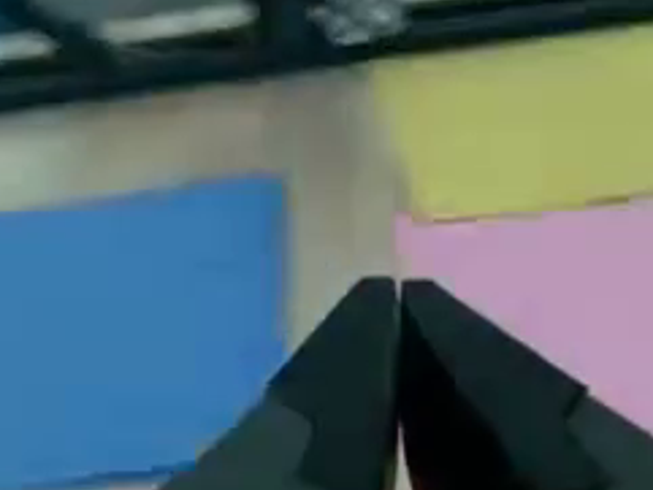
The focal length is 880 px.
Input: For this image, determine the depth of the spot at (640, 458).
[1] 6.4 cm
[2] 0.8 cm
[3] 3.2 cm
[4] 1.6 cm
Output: 1
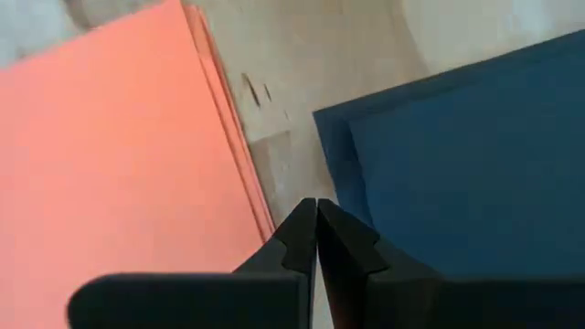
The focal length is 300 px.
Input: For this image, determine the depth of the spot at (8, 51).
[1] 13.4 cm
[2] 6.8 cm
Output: 1
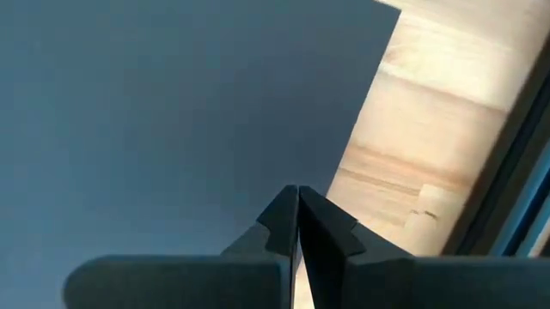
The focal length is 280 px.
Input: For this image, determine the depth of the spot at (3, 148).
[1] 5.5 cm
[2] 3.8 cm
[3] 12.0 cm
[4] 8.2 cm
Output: 3
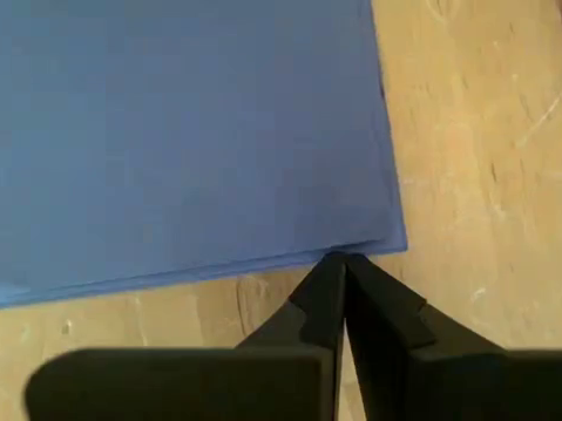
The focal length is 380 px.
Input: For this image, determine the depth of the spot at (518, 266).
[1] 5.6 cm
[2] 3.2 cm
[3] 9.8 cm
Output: 3
